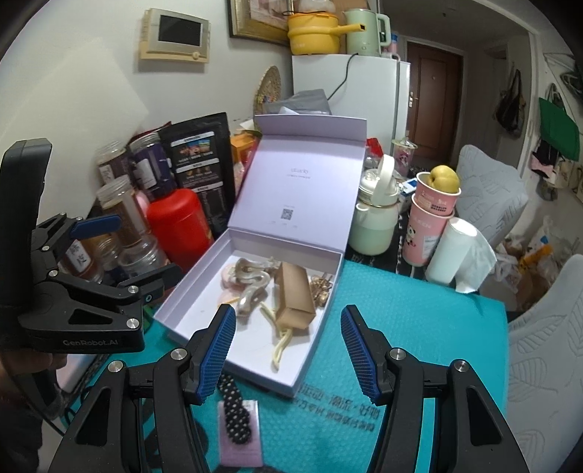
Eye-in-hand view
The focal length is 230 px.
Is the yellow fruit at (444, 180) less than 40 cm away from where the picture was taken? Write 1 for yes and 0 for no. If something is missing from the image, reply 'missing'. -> 1
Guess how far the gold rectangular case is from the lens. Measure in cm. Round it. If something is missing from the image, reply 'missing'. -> around 30 cm
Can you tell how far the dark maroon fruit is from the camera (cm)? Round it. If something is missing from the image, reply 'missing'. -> missing
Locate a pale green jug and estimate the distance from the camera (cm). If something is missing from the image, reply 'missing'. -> (375, 225), 39 cm
